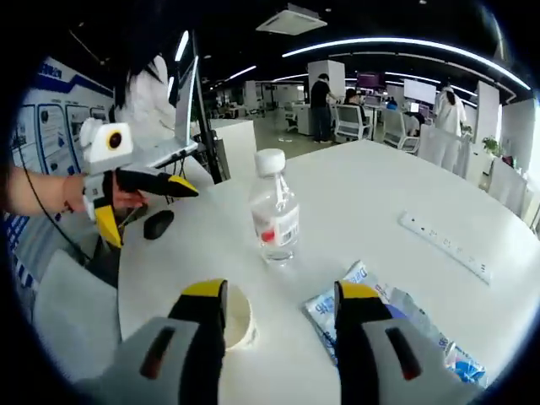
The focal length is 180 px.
Question: Write the position of the bottle relative to the camera as x, y, z, in inches, using the axes x right, y forward, z up.
Answer: (-0.2, 7.7, -0.1)

Question: Using the camera axes x right, y forward, z up, what are the x, y, z coordinates of the round beige cup in inches?
Answer: (-1.2, 4.6, -4.2)

Question: In the camera's frame, with x right, y forward, z up, what is the (x, y, z) position of the white power strip in inches?
Answer: (11.6, 12.4, -1.5)

